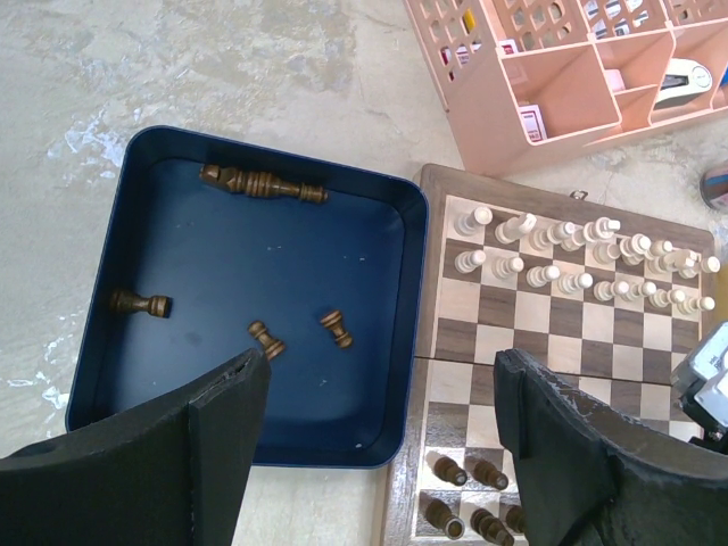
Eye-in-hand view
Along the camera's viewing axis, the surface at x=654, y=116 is 41.4 cm out.
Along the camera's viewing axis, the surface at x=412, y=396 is 33.3 cm out.
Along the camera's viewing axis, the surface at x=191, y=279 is 33.5 cm out.
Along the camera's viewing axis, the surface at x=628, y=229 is 39.6 cm out.
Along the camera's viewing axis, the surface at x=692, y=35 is 38.1 cm out.
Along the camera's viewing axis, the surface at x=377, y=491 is 33.9 cm out.
